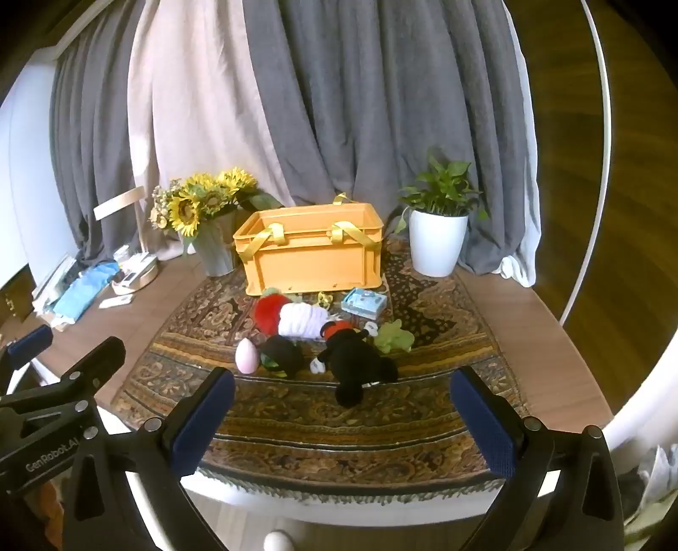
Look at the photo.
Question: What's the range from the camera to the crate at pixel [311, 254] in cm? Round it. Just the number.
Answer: 51

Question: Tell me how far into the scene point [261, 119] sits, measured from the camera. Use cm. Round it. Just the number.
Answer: 62

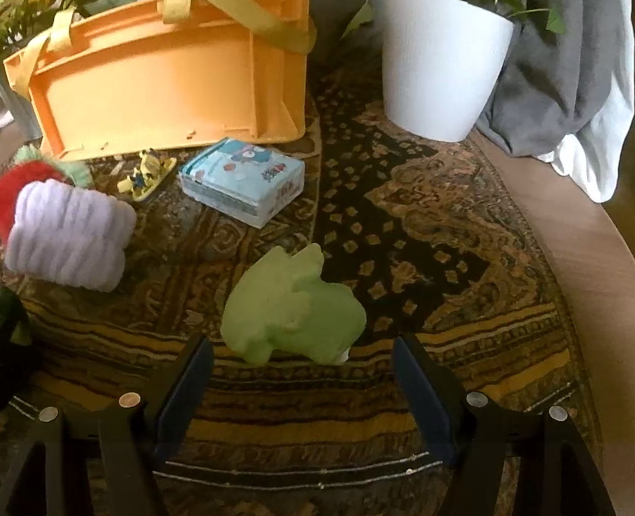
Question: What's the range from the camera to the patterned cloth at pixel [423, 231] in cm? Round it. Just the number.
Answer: 20

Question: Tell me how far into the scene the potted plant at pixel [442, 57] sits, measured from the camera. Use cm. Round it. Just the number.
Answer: 22

